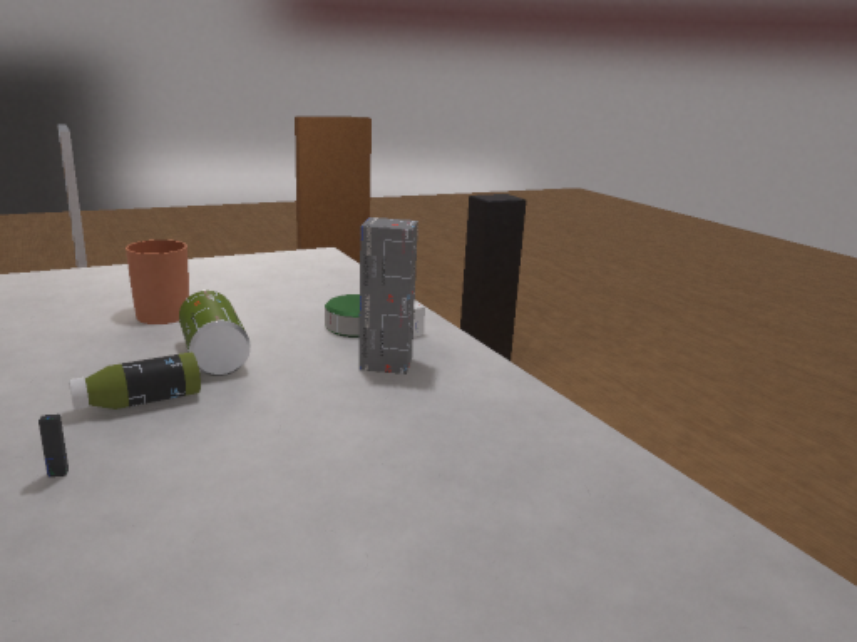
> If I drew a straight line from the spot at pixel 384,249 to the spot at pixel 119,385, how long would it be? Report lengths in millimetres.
Approximately 300 mm
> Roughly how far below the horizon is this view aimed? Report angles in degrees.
Approximately 20 degrees
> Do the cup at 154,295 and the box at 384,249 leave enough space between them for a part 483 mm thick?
Nope
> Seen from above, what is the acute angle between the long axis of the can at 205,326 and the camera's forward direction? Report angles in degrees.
Approximately 25 degrees
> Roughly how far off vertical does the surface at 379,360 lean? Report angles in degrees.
Approximately 0 degrees
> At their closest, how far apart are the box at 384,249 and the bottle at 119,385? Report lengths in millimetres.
Approximately 179 mm
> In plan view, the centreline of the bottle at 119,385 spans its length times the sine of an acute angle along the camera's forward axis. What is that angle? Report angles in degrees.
Approximately 32 degrees
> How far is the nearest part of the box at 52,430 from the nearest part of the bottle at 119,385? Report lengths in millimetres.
Approximately 88 mm
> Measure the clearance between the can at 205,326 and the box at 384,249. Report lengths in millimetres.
Approximately 122 mm
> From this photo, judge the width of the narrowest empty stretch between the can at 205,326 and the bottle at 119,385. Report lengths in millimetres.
Approximately 8 mm
